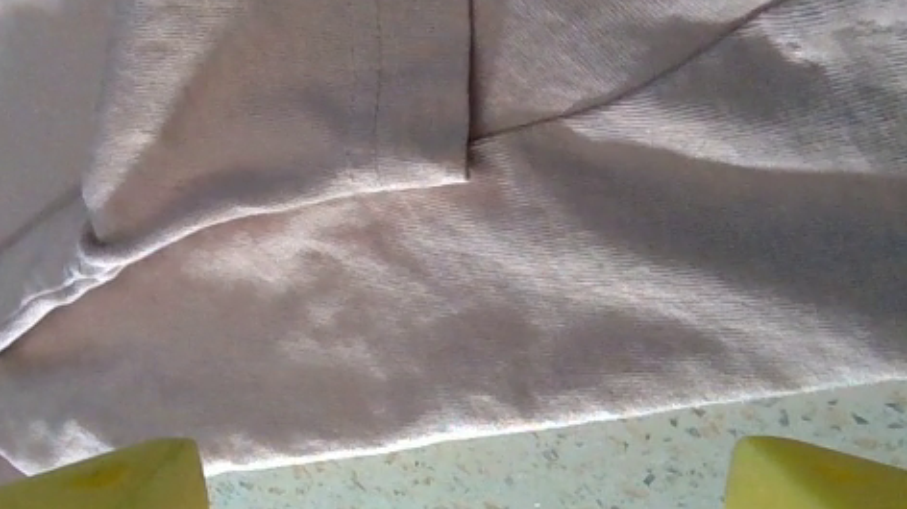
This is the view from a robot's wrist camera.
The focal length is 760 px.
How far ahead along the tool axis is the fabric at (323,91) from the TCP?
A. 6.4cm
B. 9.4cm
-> B. 9.4cm
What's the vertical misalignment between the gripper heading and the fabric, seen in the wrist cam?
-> up by 1.8cm
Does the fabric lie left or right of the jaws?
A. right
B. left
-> B. left
